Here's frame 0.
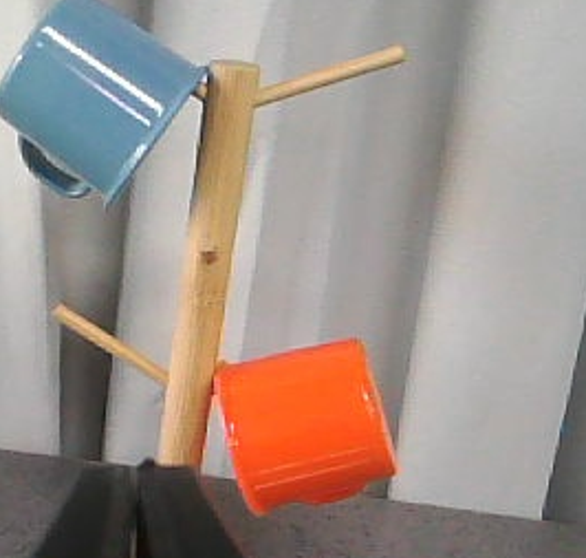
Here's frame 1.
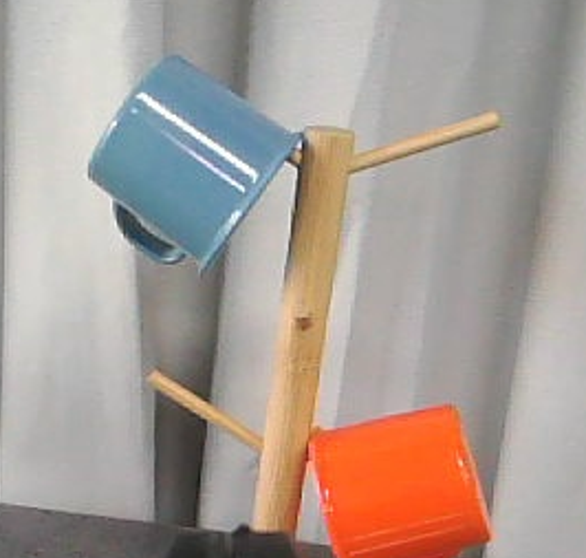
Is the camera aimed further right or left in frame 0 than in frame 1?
right
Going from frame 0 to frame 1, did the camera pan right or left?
left
